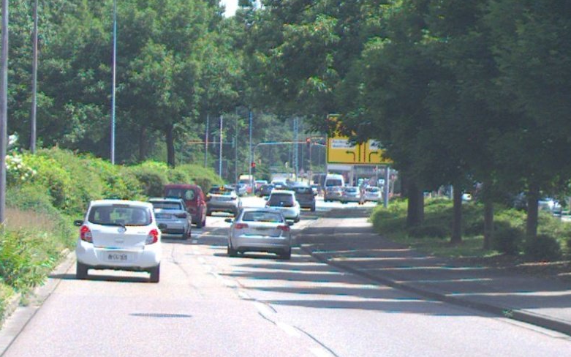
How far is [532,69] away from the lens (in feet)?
131

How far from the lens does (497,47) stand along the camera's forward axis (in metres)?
46.8

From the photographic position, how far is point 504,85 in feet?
152

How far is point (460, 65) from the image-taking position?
185 feet

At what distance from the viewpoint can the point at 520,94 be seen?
153ft

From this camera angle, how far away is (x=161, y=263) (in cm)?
4664

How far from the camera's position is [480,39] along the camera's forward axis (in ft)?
155

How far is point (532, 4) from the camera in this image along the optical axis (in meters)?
40.1
